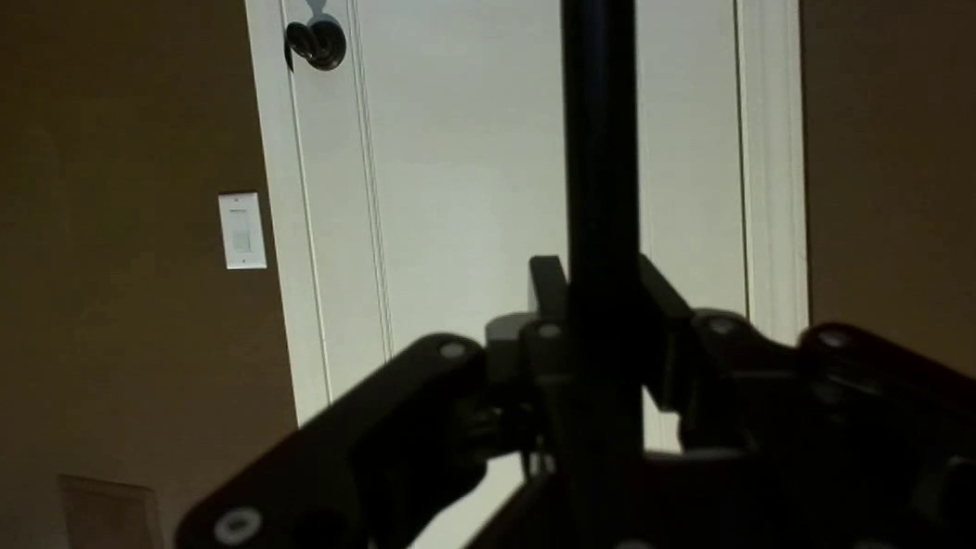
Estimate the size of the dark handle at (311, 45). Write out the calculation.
Physical size ≈ 7.9 cm
Opposite edges: (287, 45), (345, 45)
Size in the image = 345 − 287 = 58 px
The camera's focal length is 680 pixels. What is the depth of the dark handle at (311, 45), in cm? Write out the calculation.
Distance from the camera = focal length × physical size ÷ size in the image = 680 × 7.9 ÷ 58 = 92.6 cm
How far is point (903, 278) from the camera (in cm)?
74.1
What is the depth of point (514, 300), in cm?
90.1
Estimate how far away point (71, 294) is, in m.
1.196
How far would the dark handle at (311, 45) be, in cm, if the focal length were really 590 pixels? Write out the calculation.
Distance from the camera = focal length × physical size ÷ size in the image = 590 × 7.9 ÷ 58 = 80.4 cm
